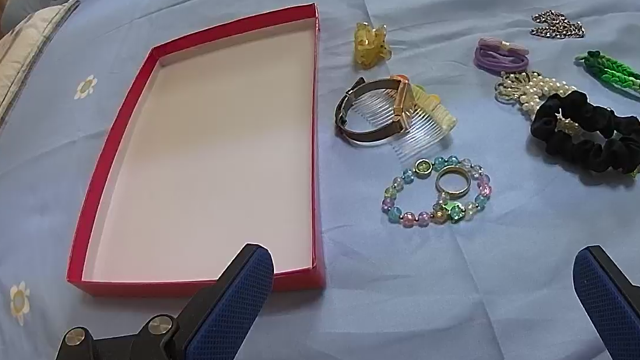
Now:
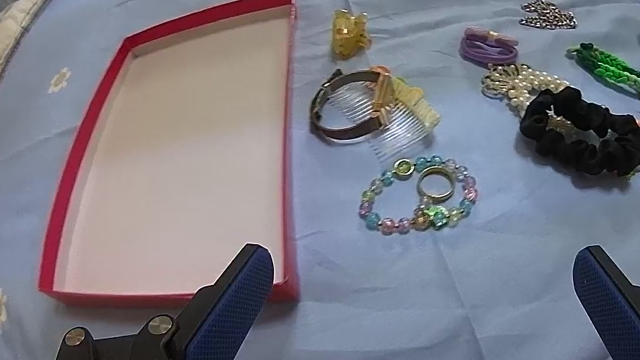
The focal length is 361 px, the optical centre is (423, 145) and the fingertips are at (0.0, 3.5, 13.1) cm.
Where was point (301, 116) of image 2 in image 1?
[326, 121]
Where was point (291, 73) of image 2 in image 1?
[316, 81]
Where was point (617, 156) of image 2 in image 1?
[621, 155]
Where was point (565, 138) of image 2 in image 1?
[573, 139]
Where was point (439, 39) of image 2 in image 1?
[455, 50]
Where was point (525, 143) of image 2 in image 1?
[536, 144]
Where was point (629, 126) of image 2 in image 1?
[633, 127]
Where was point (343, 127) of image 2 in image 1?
[366, 130]
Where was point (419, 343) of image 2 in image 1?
[436, 326]
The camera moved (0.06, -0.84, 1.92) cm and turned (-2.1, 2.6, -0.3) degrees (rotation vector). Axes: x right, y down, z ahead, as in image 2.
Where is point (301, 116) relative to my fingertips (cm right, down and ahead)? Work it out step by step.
Match in image 1: (326, 121)
Lens distortion: small
Corrected for the turn = (326, 121) rotated by (2.1, -2.6, 0.3) degrees = (308, 107)
Parallax in y = 107 - 116 = -9 px, too small to triangulate
Estimated depth ≈ 25.6 cm
Right of the camera ≈ -9.1 cm
Down from the camera ≈ -2.2 cm
Offset = (right, down, depth) - fingertips = (-9.1, -2.2, 25.6) - (0.0, 3.5, 13.1) = (-9.1, -5.7, 12.5) cm
Between the fingers? no
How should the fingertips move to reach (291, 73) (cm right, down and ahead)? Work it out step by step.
Match in image 1: (316, 81)
Lens distortion: small
Corrected for the turn = (316, 81) rotated by (2.1, -2.6, 0.3) degrees = (297, 66)
Parallax in y = 66 - 73 = -7 px, too small to triangulate
Estimated depth ≈ 27.2 cm
Right of the camera ≈ -10.6 cm
Down from the camera ≈ -5.8 cm
Offset = (right, down, depth) - fingertips = (-10.6, -5.8, 27.2) - (0.0, 3.5, 13.1) = (-10.6, -9.3, 14.1) cm
Between the fingers? no
